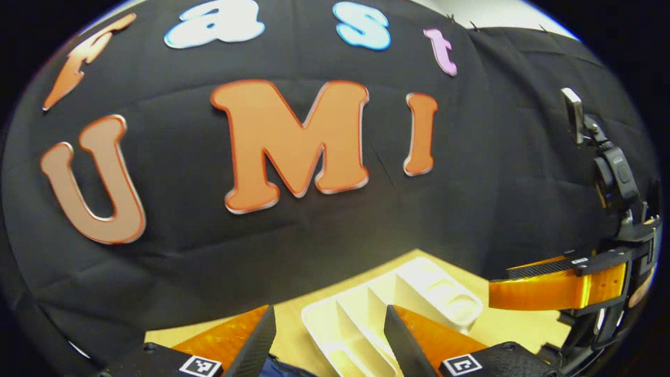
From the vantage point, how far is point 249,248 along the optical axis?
1.670 feet

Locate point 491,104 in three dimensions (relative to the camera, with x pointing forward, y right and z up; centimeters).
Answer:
(63.4, 57.3, 37.7)

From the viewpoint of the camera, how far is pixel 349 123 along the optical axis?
1.702 feet

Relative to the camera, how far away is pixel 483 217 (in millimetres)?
819

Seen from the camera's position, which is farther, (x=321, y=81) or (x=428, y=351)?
(x=321, y=81)

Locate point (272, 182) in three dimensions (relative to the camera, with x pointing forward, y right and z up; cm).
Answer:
(48.8, -13.7, 1.7)

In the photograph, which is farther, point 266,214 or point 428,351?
point 266,214

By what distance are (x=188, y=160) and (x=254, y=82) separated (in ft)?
0.739

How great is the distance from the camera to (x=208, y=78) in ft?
1.181

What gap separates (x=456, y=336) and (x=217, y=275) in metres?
0.567

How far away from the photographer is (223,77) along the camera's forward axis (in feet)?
1.223

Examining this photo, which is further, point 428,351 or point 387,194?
point 387,194

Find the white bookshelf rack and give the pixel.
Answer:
(376, 325)

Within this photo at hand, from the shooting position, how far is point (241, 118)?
416 millimetres

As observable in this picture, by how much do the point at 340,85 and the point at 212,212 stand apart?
0.431 metres

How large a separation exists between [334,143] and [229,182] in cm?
25.7

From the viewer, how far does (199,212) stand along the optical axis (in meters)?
0.430

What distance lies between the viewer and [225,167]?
1.412ft
